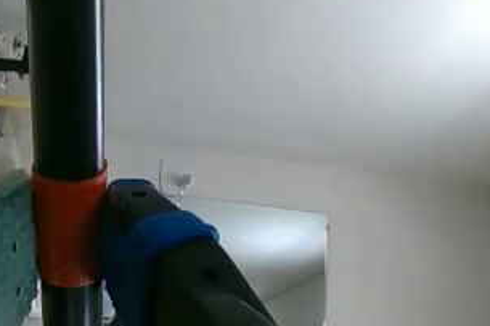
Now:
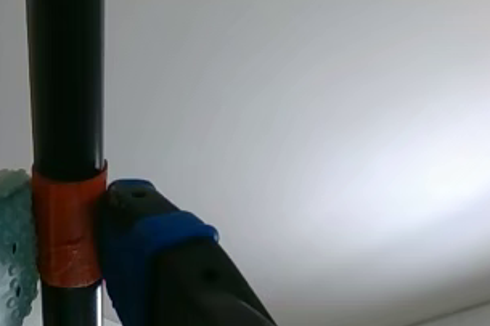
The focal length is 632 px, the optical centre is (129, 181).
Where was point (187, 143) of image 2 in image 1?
[290, 10]
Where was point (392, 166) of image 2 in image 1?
out of view
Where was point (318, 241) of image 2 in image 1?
[460, 69]
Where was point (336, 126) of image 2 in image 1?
out of view
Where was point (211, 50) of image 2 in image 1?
out of view
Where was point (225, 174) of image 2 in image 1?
[339, 28]
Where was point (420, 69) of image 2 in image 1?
out of view
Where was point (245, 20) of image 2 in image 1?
out of view
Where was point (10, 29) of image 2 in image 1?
out of view
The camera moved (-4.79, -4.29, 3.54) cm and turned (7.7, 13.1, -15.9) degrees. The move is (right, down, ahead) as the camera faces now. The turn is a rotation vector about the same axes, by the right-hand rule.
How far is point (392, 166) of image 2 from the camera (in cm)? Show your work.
Match in image 1: out of view, so can't triangulate
Estimated depth ≈ 163.2 cm
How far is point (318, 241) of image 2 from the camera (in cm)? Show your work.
Match in image 1: (460, 69)
Lens distortion: too large to triangulate
Estimated depth ≈ 205.1 cm
